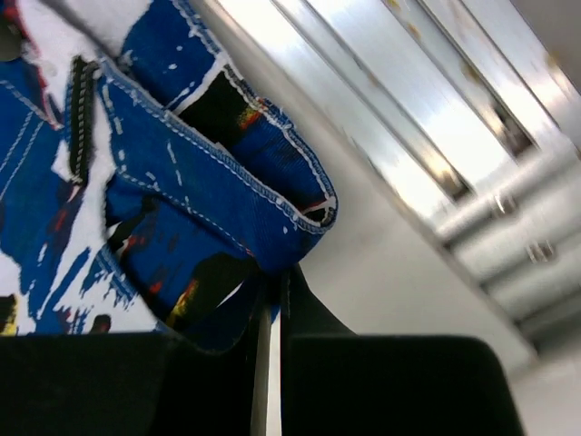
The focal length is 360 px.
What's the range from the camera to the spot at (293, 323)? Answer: around 8.1 centimetres
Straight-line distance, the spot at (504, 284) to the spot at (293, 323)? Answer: around 13.0 centimetres
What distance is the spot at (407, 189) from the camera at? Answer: around 15.2 centimetres
